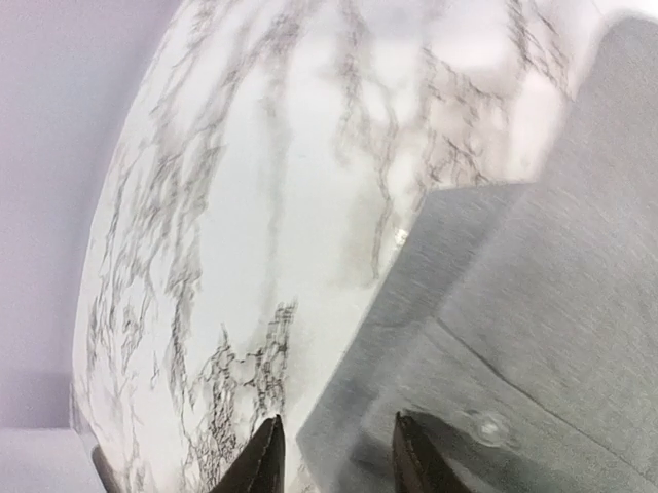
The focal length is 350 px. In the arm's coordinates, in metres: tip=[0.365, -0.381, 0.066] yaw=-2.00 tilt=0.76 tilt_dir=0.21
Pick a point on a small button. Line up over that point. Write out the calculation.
Small button: at (488, 425)
Where the gripper would land: (404, 391)
Offset right in the picture ~ 0.041 m
Offset up in the picture ~ 0.001 m
Picture right, in the arm's axes = (cos(yaw), sin(yaw)) = (cos(-2.00), sin(-2.00)) = (-0.416, -0.909)
Picture up, in the arm's axes = (-sin(yaw), cos(yaw)) = (0.909, -0.416)
Move = offset right * picture right + offset up * picture up = 0.041 * (-0.416, -0.909) + 0.001 * (0.909, -0.416) = (-0.016, -0.038) m
New position = tip + move = (0.365, -0.381) + (-0.016, -0.038) = (0.349, -0.419) m
Length of the move = sqrt((-0.016)**2 + (-0.038)**2) = 0.041 m
Lined up to begin with (within 0.02 m)? 0.041 >= 0.02, so no
